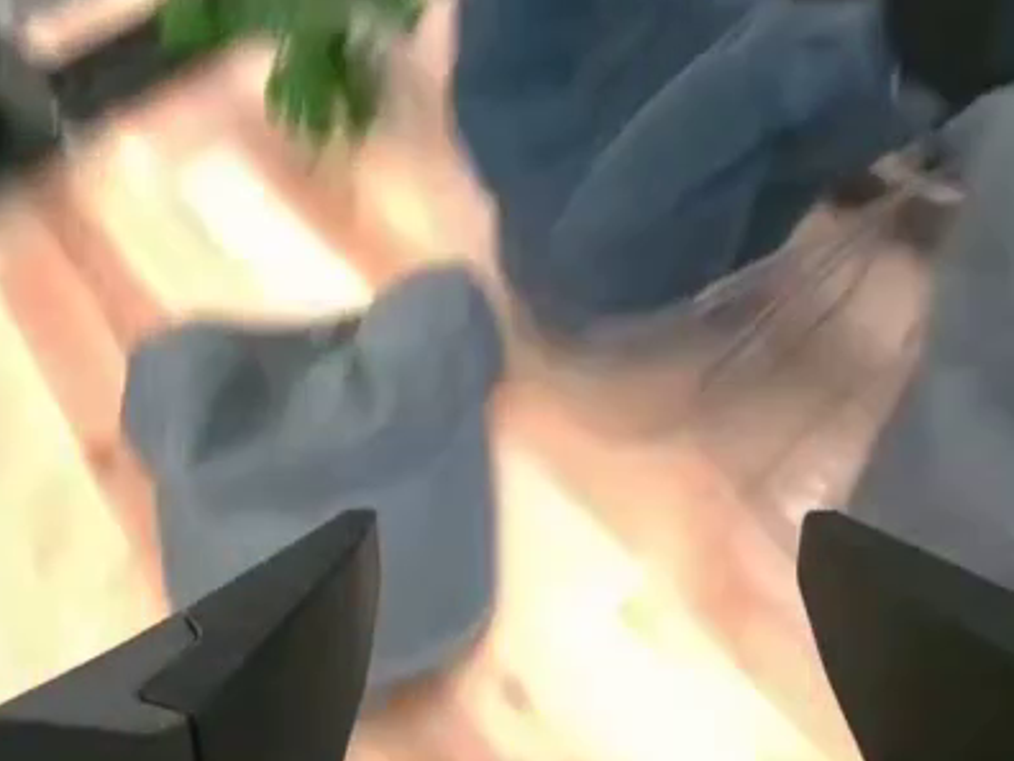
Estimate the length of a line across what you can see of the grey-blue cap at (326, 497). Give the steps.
Physical size ~ 15.0 cm
Opposite edges: (162, 533), (490, 463)
Size in the image = sqrt((490 - 162)**2 + (533 - 463)**2) = 335 px
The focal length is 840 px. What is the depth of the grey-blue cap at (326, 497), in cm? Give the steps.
Distance = focal length * physical size / size in the image = 840 * 15.0 / 335 = 37.6 cm
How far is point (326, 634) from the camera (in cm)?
8.4
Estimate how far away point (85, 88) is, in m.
0.620
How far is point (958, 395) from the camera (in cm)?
24.0
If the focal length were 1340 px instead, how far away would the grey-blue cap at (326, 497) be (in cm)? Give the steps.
Distance = focal length * physical size / size in the image = 1340 * 15.0 / 335 = 60.0 cm
